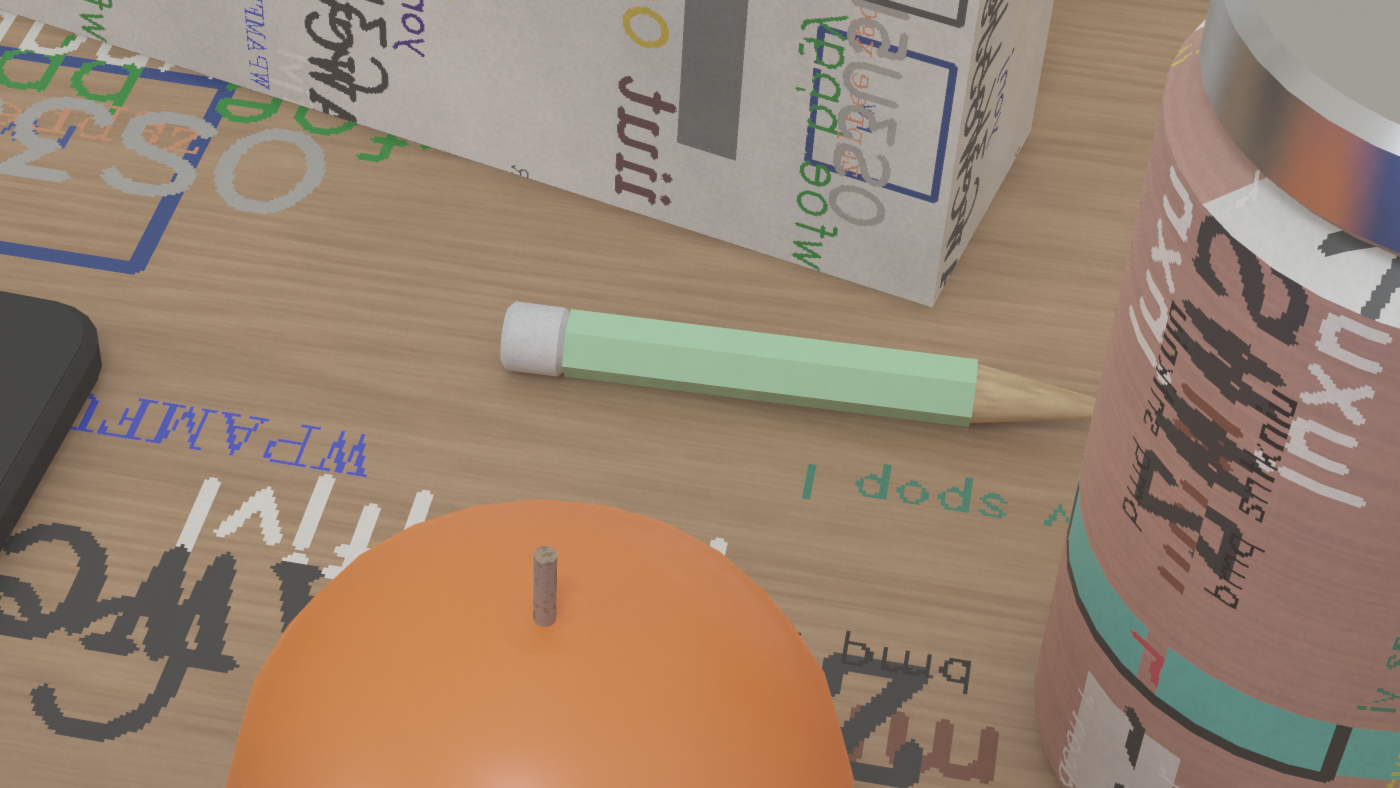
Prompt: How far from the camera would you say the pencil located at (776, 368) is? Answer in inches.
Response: Approx. 15.4 inches

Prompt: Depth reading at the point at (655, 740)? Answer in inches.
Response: Approx. 10.6 inches

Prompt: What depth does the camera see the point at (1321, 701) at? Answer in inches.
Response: Approx. 11.7 inches

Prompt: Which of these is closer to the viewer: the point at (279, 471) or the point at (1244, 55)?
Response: The point at (1244, 55)

